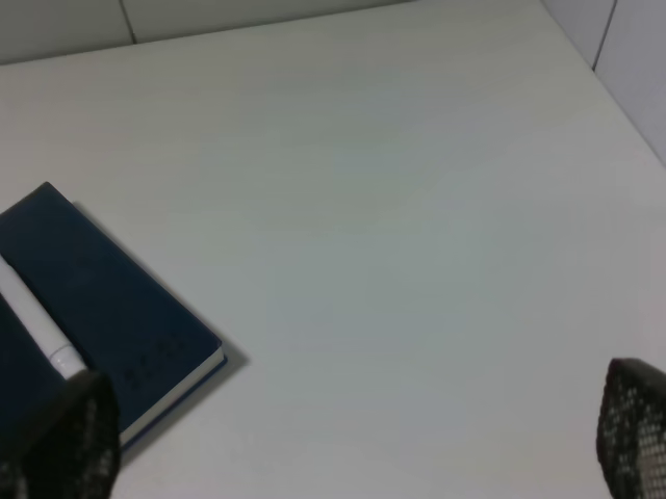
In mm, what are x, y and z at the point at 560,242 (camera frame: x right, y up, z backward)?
(167, 6, -474)

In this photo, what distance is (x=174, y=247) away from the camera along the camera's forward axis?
485 mm

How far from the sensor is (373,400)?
39.8 centimetres

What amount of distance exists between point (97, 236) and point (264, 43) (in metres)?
0.297

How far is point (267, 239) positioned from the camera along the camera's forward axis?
0.487 metres

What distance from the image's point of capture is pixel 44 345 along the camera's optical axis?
0.401m

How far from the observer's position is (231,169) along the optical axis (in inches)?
21.17

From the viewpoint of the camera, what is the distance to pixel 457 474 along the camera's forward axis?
0.367 m

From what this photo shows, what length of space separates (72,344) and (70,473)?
0.338 m

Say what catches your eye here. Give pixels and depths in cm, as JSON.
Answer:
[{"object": "notebook", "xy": [105, 301], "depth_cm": 43.0}]

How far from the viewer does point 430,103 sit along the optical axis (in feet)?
1.920

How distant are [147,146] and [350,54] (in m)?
0.223

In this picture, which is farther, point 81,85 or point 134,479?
point 81,85

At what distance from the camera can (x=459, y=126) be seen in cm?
56.2

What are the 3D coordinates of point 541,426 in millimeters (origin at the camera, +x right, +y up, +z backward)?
(124, -106, -384)

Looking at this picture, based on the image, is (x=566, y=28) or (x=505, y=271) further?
(x=566, y=28)

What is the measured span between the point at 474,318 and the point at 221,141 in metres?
0.273

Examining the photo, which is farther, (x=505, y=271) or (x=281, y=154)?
(x=281, y=154)
